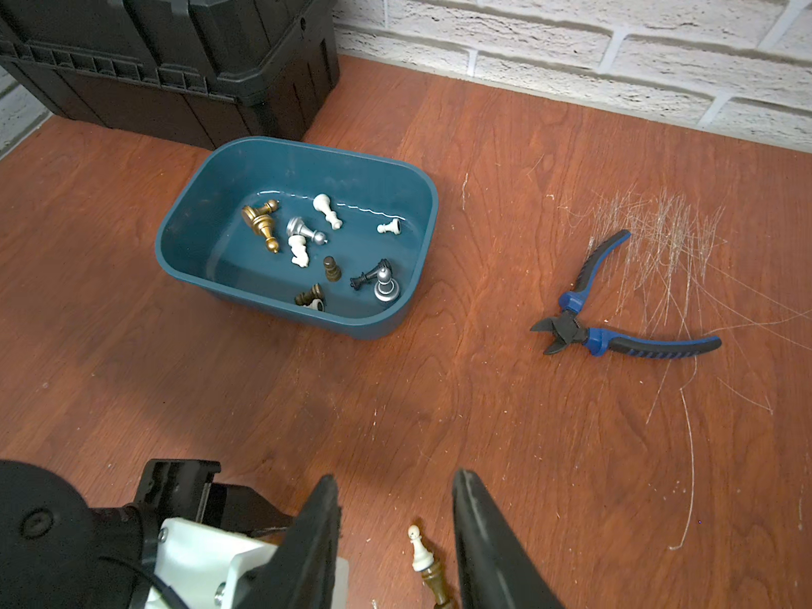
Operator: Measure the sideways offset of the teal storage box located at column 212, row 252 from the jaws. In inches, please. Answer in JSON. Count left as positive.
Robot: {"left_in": 8.2}
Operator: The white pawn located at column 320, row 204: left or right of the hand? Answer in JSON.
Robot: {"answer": "left"}
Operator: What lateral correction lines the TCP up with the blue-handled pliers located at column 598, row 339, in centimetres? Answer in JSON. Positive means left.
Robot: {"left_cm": -16.4}
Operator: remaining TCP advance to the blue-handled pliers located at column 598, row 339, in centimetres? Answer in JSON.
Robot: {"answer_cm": 18.4}
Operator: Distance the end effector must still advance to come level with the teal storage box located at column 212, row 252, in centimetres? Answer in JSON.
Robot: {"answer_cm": 28.8}
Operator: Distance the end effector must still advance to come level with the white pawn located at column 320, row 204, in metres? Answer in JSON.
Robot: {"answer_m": 0.316}
